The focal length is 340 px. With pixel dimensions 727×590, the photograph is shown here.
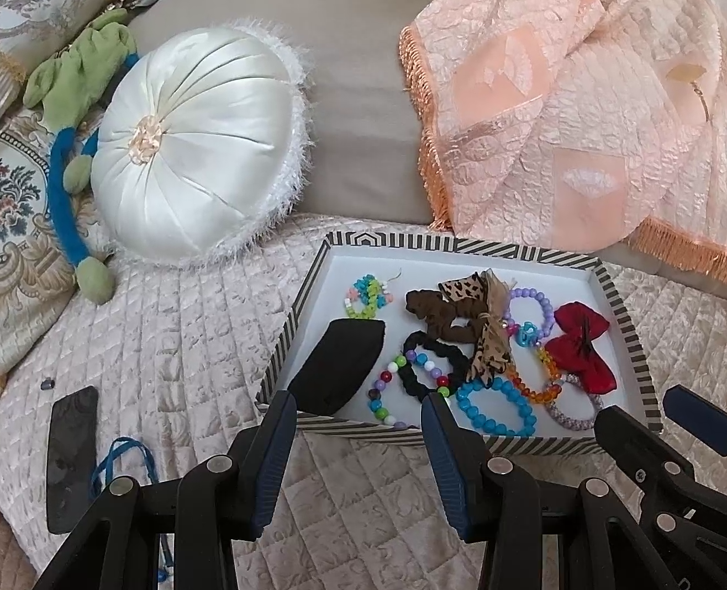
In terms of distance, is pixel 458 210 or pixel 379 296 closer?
pixel 379 296

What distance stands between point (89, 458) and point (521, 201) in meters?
0.57

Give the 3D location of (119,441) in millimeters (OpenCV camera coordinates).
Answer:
(-224, 130, 232)

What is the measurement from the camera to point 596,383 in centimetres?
24.0

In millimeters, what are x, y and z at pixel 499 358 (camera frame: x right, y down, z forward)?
(108, 49, 253)

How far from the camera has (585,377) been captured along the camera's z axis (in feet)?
0.80

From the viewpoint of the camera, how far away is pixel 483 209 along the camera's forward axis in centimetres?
42.2

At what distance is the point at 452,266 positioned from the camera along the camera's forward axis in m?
0.38

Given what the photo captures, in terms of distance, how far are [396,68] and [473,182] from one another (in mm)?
188

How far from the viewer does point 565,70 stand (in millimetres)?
305

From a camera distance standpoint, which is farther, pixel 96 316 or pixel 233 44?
pixel 96 316

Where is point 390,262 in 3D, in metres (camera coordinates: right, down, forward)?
(0.032, -0.038, 0.393)

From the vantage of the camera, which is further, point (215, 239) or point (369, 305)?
point (215, 239)

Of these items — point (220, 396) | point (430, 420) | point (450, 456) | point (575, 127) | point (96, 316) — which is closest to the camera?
point (450, 456)

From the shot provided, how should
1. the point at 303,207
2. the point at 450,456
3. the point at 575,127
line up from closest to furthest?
the point at 450,456 → the point at 575,127 → the point at 303,207

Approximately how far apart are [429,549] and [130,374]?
1.077 ft

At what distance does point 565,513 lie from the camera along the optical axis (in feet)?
0.19

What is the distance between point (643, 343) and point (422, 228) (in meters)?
0.33

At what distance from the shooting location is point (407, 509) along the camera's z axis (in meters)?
0.20

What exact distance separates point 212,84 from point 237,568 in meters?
0.49

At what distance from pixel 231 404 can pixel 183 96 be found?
380mm

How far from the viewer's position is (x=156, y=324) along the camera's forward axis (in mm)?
345

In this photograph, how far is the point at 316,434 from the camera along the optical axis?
248mm
